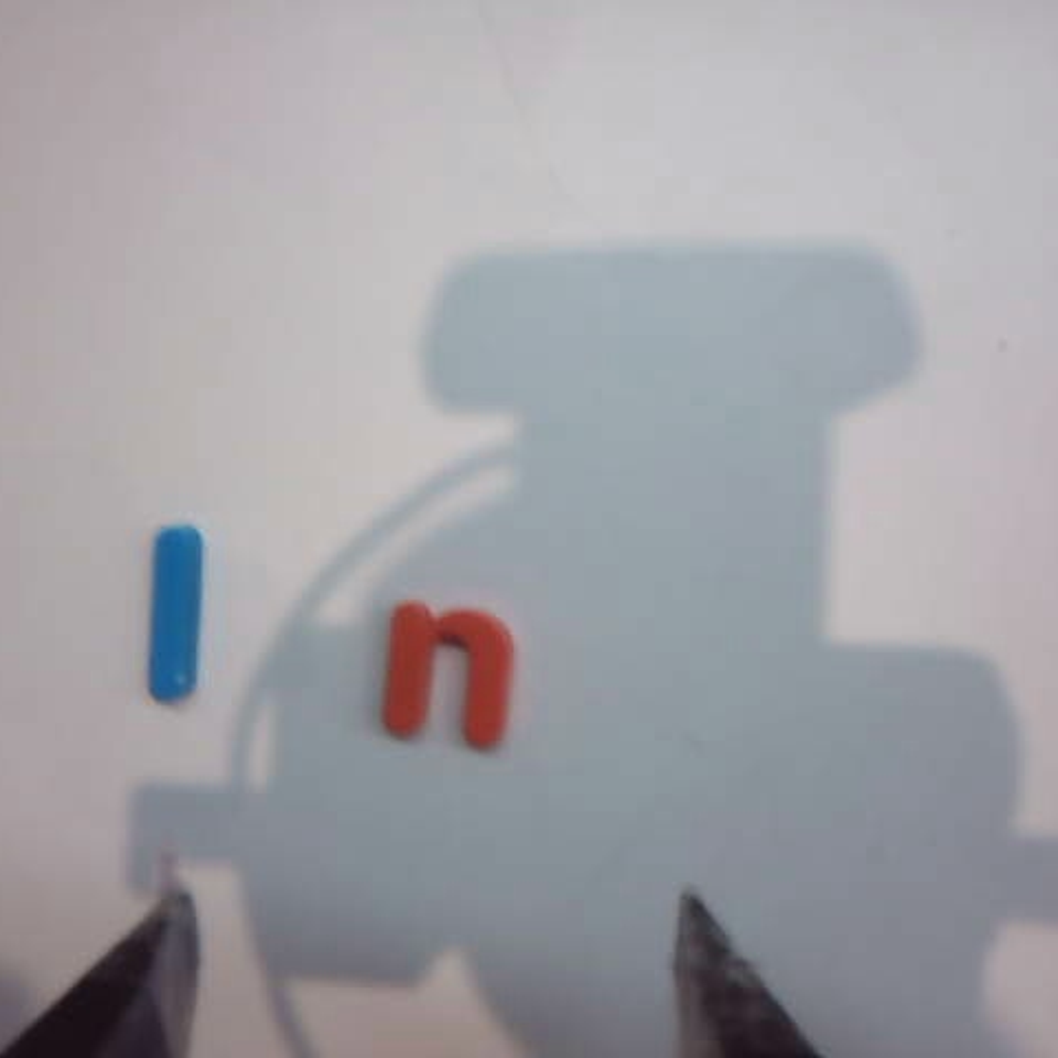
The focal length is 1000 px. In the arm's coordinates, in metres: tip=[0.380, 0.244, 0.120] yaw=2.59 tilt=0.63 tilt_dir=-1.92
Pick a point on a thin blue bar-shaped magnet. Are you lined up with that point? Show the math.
Thin blue bar-shaped magnet: pixel (177, 560)
Going straight down, the gripper lands at: (549, 768)
Gap right in the picture ≈ -0.068 m
Gap up in the picture ≈ 0.036 m
Picture right, in the arm's axes = (cos(yaw), sin(yaw)) = (cos(2.59), sin(2.59)) = (-0.852, 0.524)
Picture up, in the arm's axes = (-sin(yaw), cos(yaw)) = (-0.524, -0.852)
Move = gap right × picture right + gap up × picture up = -0.068 × (-0.852, 0.524) + 0.036 × (-0.524, -0.852) = (0.039, -0.066) m
Target = tip + move = (0.380, 0.244) + (0.039, -0.066) = (0.419, 0.178) m
Length of the move = √(0.039² + (-0.066)²) = 0.077 m
Lined up (within 0.02 m)? 0.077 ≥ 0.02, so no
